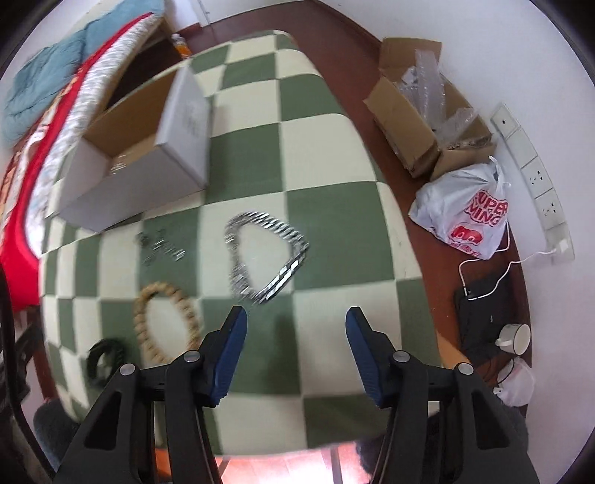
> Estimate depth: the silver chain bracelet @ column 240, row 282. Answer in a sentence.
The camera sees the silver chain bracelet @ column 240, row 282 at a depth of 0.171 m.
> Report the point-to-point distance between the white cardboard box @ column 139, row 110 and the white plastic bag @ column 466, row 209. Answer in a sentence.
Going straight from the white cardboard box @ column 139, row 110 to the white plastic bag @ column 466, row 209 covers 0.648 m.
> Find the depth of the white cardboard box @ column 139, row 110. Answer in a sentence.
The depth of the white cardboard box @ column 139, row 110 is 0.181 m.
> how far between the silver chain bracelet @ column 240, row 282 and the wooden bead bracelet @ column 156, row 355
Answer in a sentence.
The straight-line distance between the silver chain bracelet @ column 240, row 282 and the wooden bead bracelet @ column 156, row 355 is 0.112 m.
